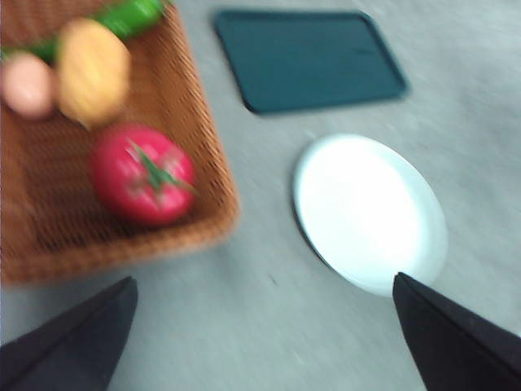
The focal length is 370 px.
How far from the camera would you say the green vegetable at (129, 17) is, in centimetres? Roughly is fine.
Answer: The distance between the lens and the green vegetable at (129, 17) is 37 centimetres.
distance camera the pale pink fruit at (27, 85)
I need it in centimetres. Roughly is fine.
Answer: The camera sees the pale pink fruit at (27, 85) at a depth of 32 centimetres.
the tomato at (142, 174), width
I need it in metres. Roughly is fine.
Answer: The width across the tomato at (142, 174) works out to 0.08 metres.
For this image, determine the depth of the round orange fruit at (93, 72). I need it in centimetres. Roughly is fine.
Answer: Measured from the camera, the round orange fruit at (93, 72) is 32 centimetres away.
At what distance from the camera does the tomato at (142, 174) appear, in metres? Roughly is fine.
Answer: In this image, the depth of the tomato at (142, 174) is roughly 0.29 metres.
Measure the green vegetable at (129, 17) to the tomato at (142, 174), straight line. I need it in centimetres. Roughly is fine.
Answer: The real-world distance between the green vegetable at (129, 17) and the tomato at (142, 174) is approximately 19 centimetres.
